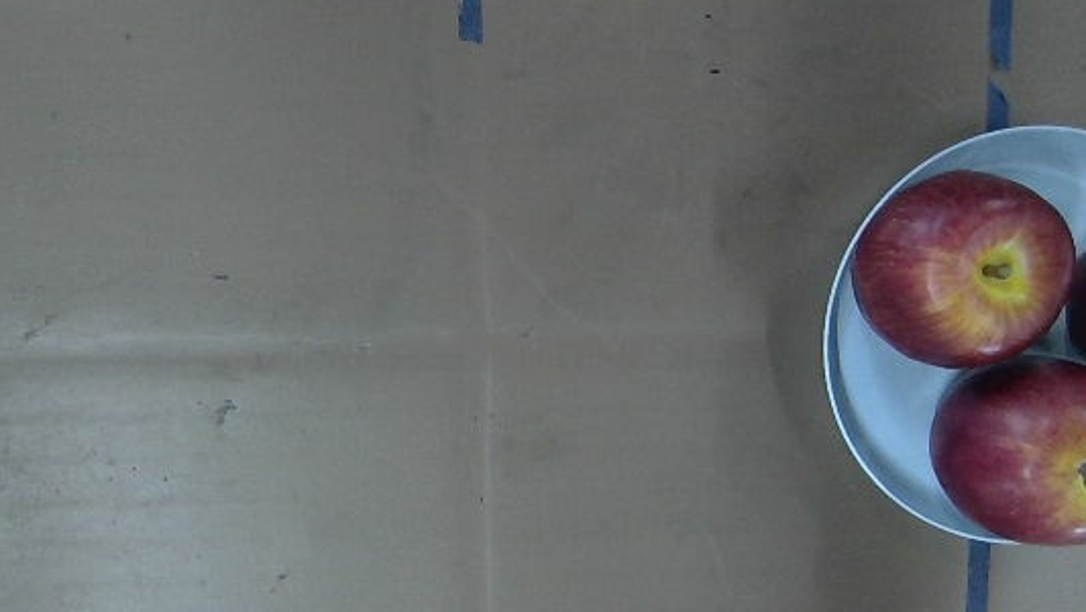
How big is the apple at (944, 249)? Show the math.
Physical size ≈ 7.7 cm
Edges: (892, 197), (1035, 340)
Size in pixels = √((1035 - 892)² + (340 - 197)²) = 202 px
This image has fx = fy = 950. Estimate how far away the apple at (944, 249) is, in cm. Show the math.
Distance = focal length × physical size / size in pixels = 950 × 7.7 / 202 = 36.2 cm
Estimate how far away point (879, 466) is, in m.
0.423
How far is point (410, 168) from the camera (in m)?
0.424
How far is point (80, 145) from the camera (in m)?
0.422
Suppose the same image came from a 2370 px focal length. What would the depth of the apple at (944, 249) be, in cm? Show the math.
Distance = focal length × physical size / size in pixels = 2370 × 7.7 / 202 = 90.3 cm
